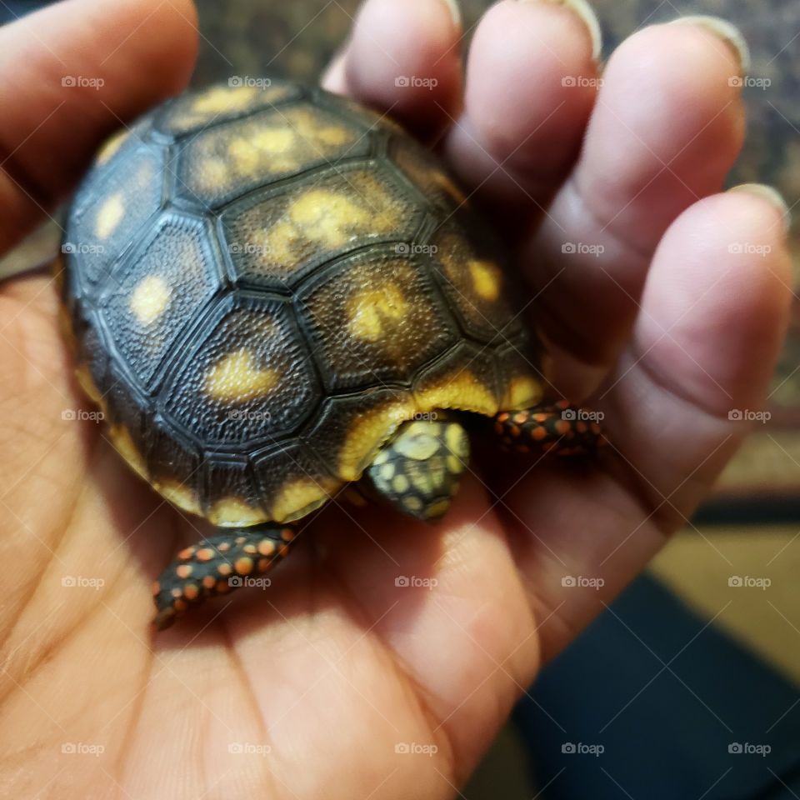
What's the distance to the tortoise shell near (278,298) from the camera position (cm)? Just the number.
10.9
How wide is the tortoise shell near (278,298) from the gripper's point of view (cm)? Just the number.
4.7
